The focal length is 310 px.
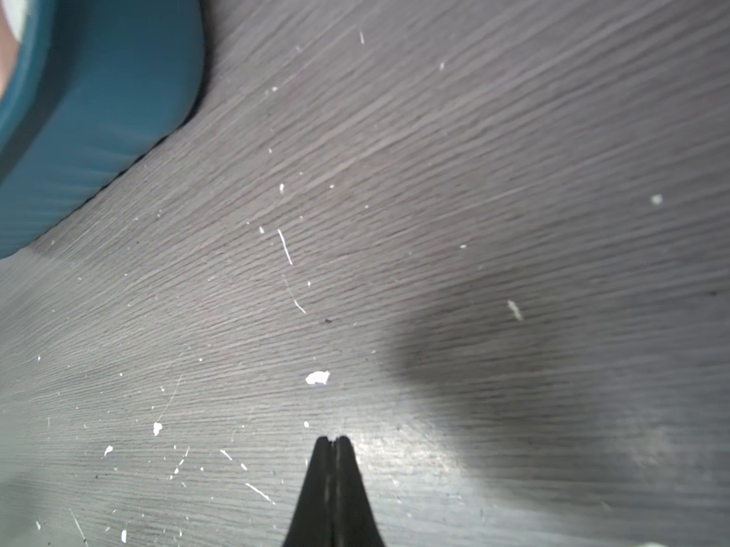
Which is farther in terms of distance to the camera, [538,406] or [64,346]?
[64,346]

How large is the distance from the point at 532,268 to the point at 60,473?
41.9 centimetres

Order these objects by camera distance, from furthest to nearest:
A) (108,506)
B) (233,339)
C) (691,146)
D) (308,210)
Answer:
(108,506) → (233,339) → (308,210) → (691,146)

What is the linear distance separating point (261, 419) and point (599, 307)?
0.144 metres

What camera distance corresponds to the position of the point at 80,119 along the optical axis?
0.115 metres

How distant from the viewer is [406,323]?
116 millimetres

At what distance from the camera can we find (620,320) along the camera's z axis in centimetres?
9.1

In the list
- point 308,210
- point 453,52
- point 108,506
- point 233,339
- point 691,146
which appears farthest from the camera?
point 108,506

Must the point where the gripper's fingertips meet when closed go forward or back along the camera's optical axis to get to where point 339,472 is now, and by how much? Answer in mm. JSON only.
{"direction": "back", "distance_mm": 19}

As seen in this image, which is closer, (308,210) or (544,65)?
(544,65)

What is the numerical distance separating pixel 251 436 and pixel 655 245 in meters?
0.172

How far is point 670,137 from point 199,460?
0.781 feet

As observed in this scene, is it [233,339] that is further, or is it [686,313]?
[233,339]

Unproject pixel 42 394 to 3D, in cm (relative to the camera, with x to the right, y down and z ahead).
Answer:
(-31.9, 11.2, 27.1)

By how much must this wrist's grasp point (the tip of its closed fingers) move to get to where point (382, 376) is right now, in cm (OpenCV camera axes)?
(1.5, -1.4, 2.7)

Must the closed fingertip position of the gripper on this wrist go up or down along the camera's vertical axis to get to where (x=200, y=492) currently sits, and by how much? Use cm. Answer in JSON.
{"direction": "down", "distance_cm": 7.1}

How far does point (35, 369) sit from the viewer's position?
0.903ft

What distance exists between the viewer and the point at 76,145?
128 mm

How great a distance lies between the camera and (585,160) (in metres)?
0.092

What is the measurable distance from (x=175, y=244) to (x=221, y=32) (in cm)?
10.6

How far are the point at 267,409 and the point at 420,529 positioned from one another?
3.17 inches

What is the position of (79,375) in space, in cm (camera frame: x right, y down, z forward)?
(-24.0, 8.0, 23.4)

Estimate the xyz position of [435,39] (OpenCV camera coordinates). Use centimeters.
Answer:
(2.3, -7.3, 10.6)

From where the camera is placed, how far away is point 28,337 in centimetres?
27.7

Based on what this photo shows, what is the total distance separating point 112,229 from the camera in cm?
19.8

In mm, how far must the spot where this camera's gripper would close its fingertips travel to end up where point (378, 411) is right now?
31

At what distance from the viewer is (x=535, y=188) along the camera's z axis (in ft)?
0.318
